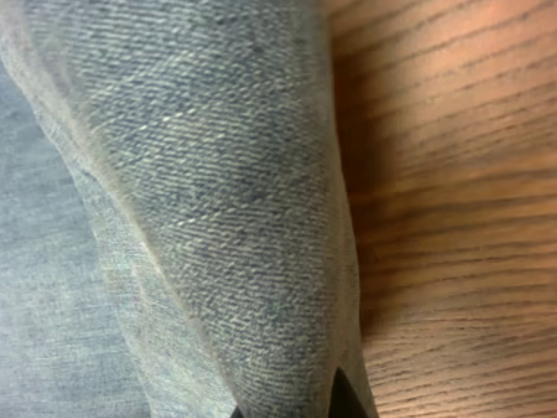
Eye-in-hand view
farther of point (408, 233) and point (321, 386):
Point (408, 233)
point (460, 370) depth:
199mm
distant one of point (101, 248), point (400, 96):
Point (101, 248)
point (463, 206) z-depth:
188mm
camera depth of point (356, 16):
190mm
